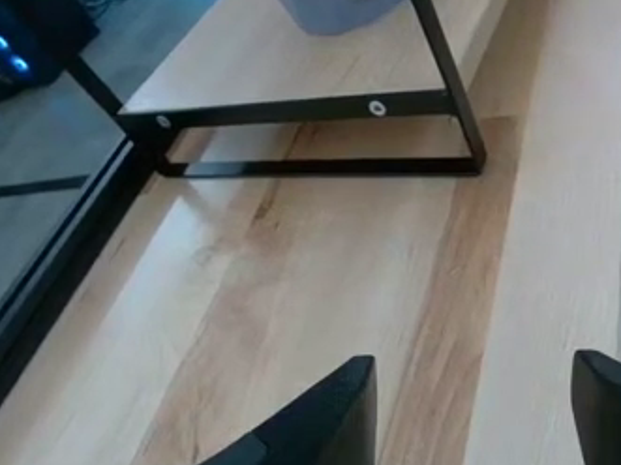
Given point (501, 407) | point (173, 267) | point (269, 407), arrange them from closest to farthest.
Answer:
point (501, 407) → point (269, 407) → point (173, 267)

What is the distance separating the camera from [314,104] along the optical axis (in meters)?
0.272

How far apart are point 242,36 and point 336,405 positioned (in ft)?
0.973

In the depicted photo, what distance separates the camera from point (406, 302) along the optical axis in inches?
9.08

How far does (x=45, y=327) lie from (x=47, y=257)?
0.038 m

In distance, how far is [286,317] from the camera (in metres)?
0.255

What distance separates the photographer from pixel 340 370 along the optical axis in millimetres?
97

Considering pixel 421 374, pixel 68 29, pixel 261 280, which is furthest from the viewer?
pixel 68 29

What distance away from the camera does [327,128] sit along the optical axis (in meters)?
0.333

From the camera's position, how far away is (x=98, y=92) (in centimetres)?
34.4

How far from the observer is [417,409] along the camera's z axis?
0.649 feet

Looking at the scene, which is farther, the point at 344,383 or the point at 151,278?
the point at 151,278

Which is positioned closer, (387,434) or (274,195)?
(387,434)

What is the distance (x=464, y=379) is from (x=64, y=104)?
118.04 inches

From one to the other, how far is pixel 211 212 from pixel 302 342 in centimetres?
11.5

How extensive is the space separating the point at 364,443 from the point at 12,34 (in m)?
3.267

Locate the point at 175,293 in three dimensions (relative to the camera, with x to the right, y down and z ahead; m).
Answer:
(-0.062, 0.029, 0.300)

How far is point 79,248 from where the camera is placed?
349 mm

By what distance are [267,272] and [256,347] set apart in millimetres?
40

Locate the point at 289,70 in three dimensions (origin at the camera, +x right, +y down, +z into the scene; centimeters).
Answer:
(-0.8, -7.6, 29.7)

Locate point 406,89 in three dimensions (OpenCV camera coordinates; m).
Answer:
(0.039, -0.057, 0.245)

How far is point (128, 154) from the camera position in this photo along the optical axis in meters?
0.378

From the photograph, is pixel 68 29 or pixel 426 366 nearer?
pixel 426 366
